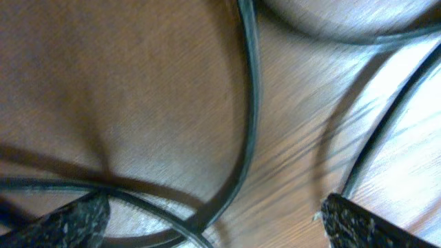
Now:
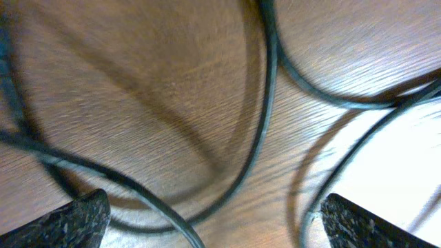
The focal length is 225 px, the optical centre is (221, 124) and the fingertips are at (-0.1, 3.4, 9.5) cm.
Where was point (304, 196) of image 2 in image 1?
[333, 176]
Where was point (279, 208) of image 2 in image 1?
[303, 197]
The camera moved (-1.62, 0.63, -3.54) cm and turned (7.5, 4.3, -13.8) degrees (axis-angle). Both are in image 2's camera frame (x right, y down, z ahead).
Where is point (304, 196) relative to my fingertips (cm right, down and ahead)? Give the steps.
Same point in image 1: (333, 176)
Lens distortion: small
Corrected for the turn = (333, 176) rotated by (-7.5, -4.3, 13.8) degrees = (298, 230)
Disparity in y = 230 − 196 = 34 px
Pixels from centre = 230 − 124 = 106 px
Depth = (focal length × move down − pixels from centre × move ahead) ÷ disparity = (225 × 0.63 − 106 × (-3.54)) ÷ 34 = (141.75 − (-375.24)) ÷ 34 = 516.99 ÷ 34 = 15.2 cm
Right of the camera = (x − centre x) × depth ÷ focal length = (304 − 221) × 15.2 ÷ 225 = 5.6 cm
Down from the camera = (y − centre y) × depth ÷ focal length = (196 − 124) × 15.2 ÷ 225 = 4.9 cm
From the fingertips = (right, down, depth) − fingertips = (5.6, 4.9, 15.2) − (-0.1, 3.4, 9.5) = (5.7, 1.5, 5.7) cm
Is that point where the fingertips would close? no
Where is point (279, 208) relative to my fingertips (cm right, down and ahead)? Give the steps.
Same point in image 1: (303, 197)
Lens distortion: small
Corrected for the turn = (303, 197) rotated by (-7.5, -4.3, 13.8) degrees = (265, 245)
Disparity in y = 245 − 208 = 37 px
Pixels from centre = 245 − 124 = 121 px
Depth = (focal length × move down − pixels from centre × move ahead) ÷ disparity = (225 × 0.63 − 121 × (-3.54)) ÷ 37 = (141.75 − (-428.34)) ÷ 37 = 570.09 ÷ 37 = 15.4 cm
Right of the camera = (x − centre x) × depth ÷ focal length = (279 − 221) × 15.4 ÷ 225 = 4.0 cm
Down from the camera = (y − centre y) × depth ÷ focal length = (208 − 124) × 15.4 ÷ 225 = 5.7 cm
From the fingertips = (right, down, depth) − fingertips = (4.0, 5.7, 15.4) − (-0.1, 3.4, 9.5) = (4.1, 2.3, 5.9) cm
Is that point where the fingertips would close? no
